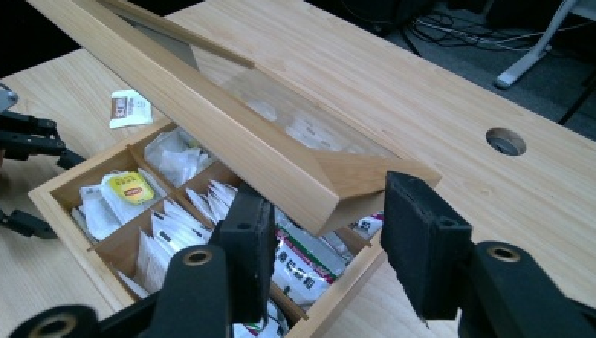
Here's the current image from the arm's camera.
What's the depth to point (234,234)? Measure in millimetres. I'd say 72 millimeters.
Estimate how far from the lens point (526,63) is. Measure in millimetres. It's about 1645 millimeters away.
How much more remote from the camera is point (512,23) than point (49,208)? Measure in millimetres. Approximately 1735 millimeters.
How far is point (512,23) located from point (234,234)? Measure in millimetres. Close to 2481 millimeters.
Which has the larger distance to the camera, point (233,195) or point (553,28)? Point (553,28), I'd say.
